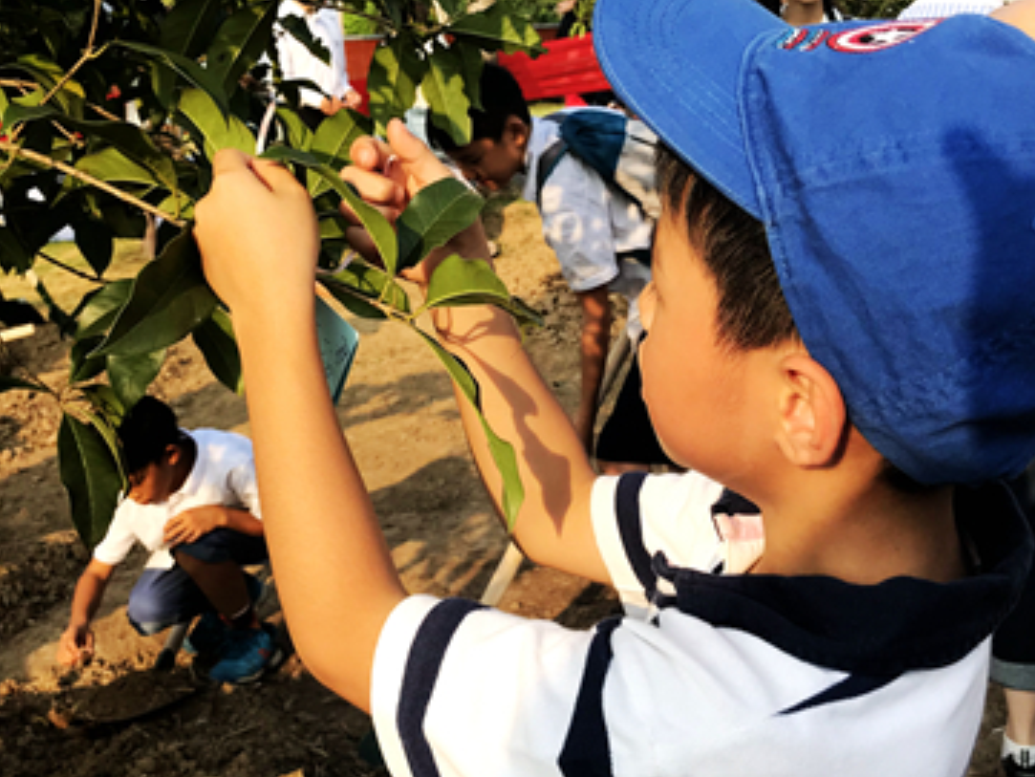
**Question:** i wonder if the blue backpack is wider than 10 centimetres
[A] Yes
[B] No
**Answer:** [A] Yes

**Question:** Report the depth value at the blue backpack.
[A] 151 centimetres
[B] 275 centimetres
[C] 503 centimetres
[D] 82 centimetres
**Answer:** [B] 275 centimetres

